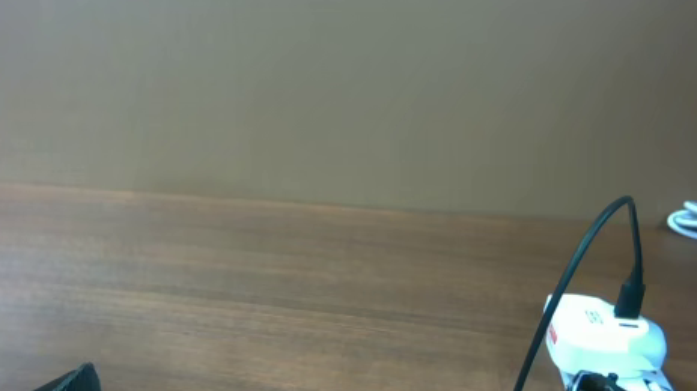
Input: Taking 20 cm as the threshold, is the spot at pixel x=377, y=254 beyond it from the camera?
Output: yes
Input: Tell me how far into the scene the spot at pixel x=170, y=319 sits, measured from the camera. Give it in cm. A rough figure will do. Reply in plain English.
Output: 41 cm.
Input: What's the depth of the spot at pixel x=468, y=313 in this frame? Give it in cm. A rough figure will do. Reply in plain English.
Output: It's roughly 43 cm from the lens.
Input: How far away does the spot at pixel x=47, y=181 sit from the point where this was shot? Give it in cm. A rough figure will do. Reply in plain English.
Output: Roughly 70 cm.
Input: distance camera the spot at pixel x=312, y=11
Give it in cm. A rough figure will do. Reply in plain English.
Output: It's 57 cm away.
